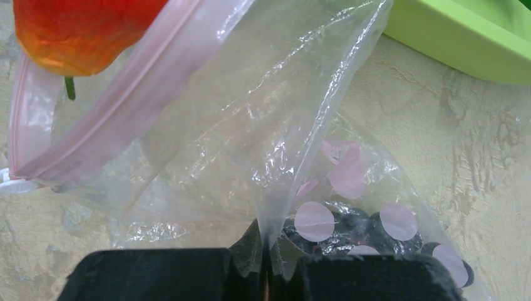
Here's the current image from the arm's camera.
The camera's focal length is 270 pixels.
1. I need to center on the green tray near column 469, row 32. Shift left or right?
right
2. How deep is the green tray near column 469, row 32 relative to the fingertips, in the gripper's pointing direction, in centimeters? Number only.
5.9
